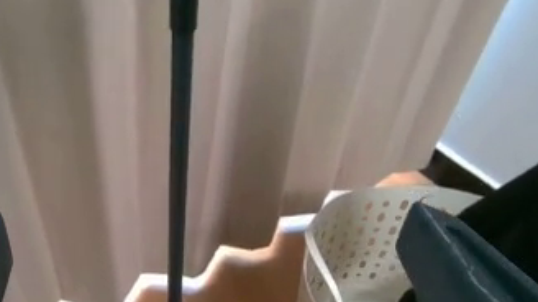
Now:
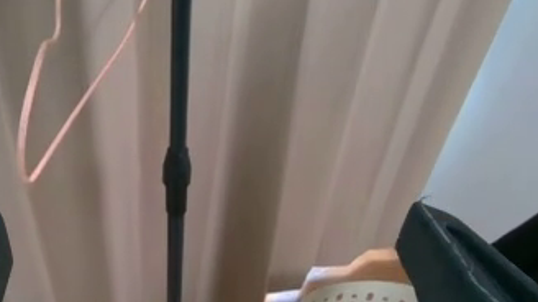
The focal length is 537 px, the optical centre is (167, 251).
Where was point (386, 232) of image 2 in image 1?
[413, 151]
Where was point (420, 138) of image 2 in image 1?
[461, 30]
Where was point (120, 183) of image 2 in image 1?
[112, 42]
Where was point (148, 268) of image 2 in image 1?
[146, 169]
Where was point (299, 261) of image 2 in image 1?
[316, 182]
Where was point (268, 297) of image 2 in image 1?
[281, 221]
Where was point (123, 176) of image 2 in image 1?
[116, 34]
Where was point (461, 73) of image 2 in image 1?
out of view
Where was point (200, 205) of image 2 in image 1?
[209, 82]
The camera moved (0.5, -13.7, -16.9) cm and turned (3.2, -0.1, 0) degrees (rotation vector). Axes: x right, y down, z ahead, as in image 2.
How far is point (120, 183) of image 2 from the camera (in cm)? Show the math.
In image 1: (112, 42)
Lens distortion: small
With the camera's turn undone = (112, 42) rotated by (-3.2, 0.1, 0) degrees = (114, 76)
Disparity in y = 76 - 183 = -107 px
Pixels from centre = 76 - 251 = -175 px
Depth = (focal length * move down - pixels from centre * move ahead) / disparity = (537 * (-13.7) - (-175) * (-16.9)) / (-107) = (-7356.9 - 2957.5) / (-107) = -10314.4 / (-107) = 96.4 cm
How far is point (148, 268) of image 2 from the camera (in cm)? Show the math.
In image 1: (146, 169)
Lens distortion: small
With the camera's turn undone = (146, 169) rotated by (-3.2, 0.1, 0) degrees = (147, 199)
Disparity in y = 199 - 268 = -69 px
Pixels from centre = 199 - 251 = -52 px
Depth = (focal length * move down - pixels from centre * move ahead) / disparity = (537 * (-13.7) - (-52) * (-16.9)) / (-69) = (-7356.9 - 878.8) / (-69) = -8235.7 / (-69) = 119.4 cm
